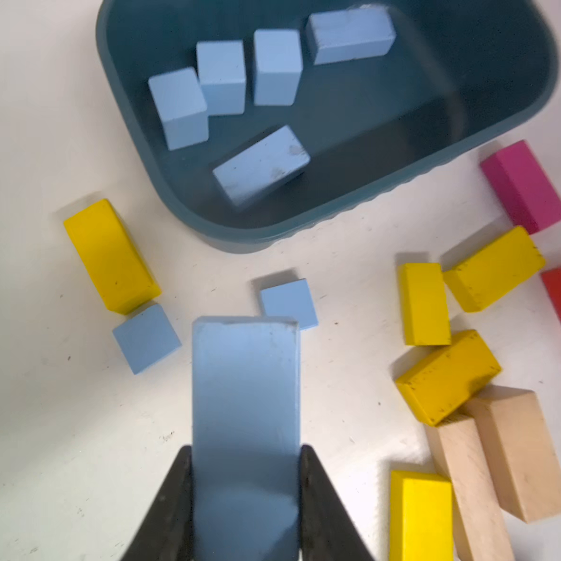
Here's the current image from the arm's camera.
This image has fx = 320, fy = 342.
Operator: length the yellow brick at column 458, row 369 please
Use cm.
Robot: 6.1 centimeters
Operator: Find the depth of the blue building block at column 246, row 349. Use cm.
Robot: 8.2 centimeters
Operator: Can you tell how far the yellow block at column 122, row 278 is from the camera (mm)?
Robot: 180 millimeters
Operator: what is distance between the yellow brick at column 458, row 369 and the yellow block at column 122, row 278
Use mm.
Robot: 208 millimeters
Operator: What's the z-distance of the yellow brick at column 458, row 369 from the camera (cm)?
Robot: 19.8 centimeters
